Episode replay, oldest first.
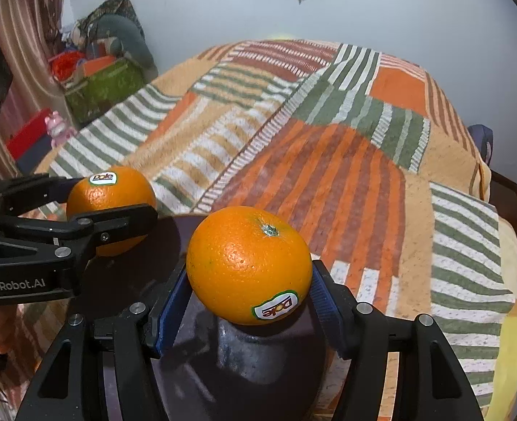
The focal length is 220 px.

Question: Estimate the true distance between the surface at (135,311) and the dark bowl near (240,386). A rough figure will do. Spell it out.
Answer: nine centimetres

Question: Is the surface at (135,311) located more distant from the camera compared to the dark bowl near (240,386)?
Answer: no

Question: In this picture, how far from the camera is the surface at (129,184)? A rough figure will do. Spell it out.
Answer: twelve centimetres

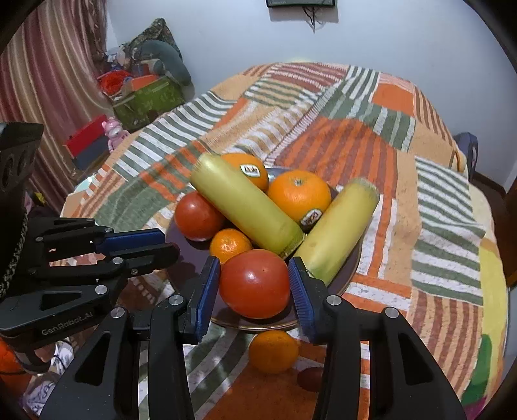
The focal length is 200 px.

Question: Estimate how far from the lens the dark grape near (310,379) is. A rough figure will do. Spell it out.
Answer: ten centimetres

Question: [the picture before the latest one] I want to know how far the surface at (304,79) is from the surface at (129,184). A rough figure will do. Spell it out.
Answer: thirty centimetres

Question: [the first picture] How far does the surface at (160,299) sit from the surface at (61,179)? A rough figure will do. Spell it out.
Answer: thirteen centimetres

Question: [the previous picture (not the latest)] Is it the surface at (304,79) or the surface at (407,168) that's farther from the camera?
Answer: the surface at (304,79)

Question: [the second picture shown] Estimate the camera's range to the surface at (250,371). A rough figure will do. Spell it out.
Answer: eleven centimetres

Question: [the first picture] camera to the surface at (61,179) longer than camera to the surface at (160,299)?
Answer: yes

